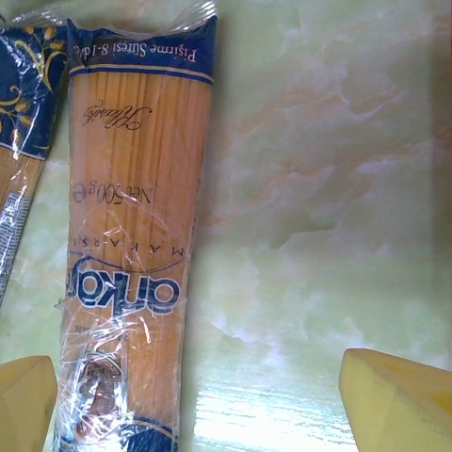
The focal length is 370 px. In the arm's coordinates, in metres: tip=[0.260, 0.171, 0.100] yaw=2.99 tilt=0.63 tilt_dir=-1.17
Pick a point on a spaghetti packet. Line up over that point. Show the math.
Spaghetti packet: pixel (138, 87)
Spot straight below the gripper: (263, 317)
Offset right in the picture ≈ -0.046 m
Offset up in the picture ≈ 0.107 m
Picture right, in the arm's axes = (cos(yaw), sin(yaw)) = (cos(2.99), sin(2.99)) = (-0.989, 0.151)
Picture up, in the arm's axes = (-sin(yaw), cos(yaw)) = (-0.151, -0.989)
Move = offset right · picture right + offset up · picture up = -0.046 · (-0.989, 0.151) + 0.107 · (-0.151, -0.989) = (0.029, -0.113) m
Target = tip + move = (0.260, 0.171) + (0.029, -0.113) = (0.289, 0.058) m
Distance to move = √(0.029² + (-0.113)²) = 0.117 m
Lined up before the move (within 0.02 m)? 0.117 ≥ 0.02, so no
